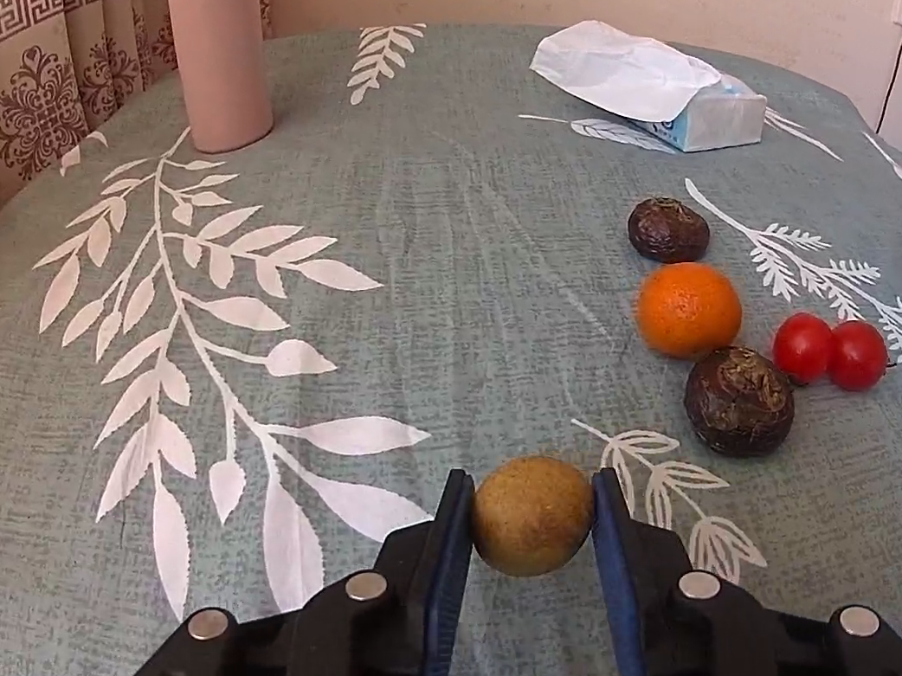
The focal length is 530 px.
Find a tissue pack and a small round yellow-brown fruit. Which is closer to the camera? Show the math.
Tissue pack: at (722, 115), depth ≈ 33.0 cm
Small round yellow-brown fruit: at (535, 505), depth ≈ 10.8 cm
Comparison: 10.8 < 33.0
Closer: small round yellow-brown fruit
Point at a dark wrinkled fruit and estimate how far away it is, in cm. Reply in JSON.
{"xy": [737, 396], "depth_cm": 16.5}
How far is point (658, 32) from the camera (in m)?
0.976
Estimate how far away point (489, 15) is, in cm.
91.8
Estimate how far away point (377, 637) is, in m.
0.069
